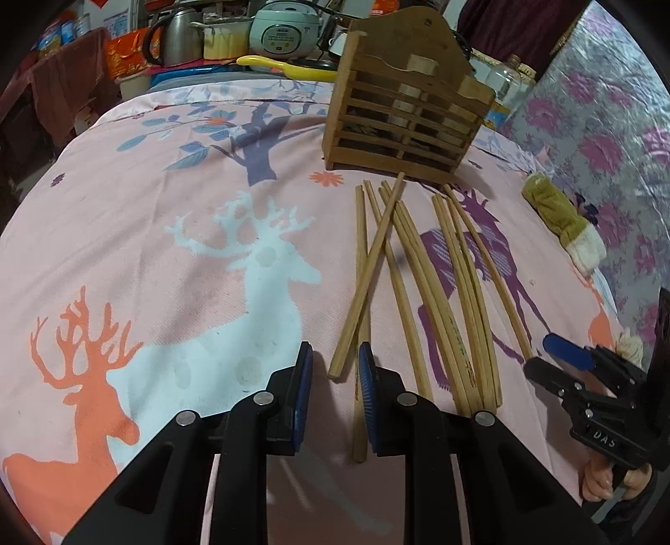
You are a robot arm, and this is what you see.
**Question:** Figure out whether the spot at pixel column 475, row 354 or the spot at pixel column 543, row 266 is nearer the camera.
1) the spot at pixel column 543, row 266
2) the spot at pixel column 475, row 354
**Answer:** 2

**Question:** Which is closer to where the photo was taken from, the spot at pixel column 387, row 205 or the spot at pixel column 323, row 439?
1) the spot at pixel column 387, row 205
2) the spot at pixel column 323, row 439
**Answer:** 2

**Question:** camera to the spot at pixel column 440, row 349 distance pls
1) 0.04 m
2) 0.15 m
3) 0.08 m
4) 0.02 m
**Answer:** 2

